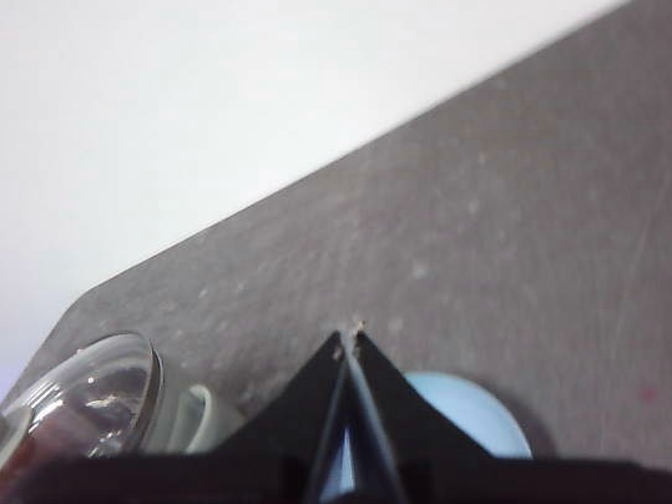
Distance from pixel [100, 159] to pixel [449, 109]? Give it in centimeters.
56.4 centimetres
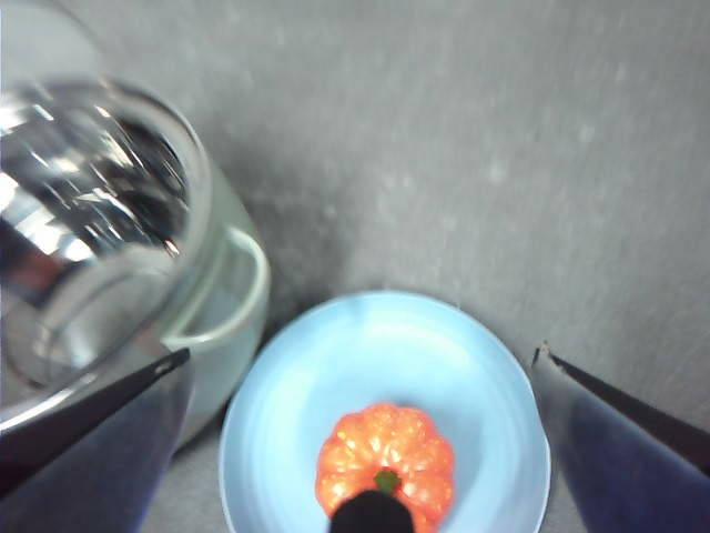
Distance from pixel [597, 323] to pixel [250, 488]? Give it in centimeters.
25.8 centimetres
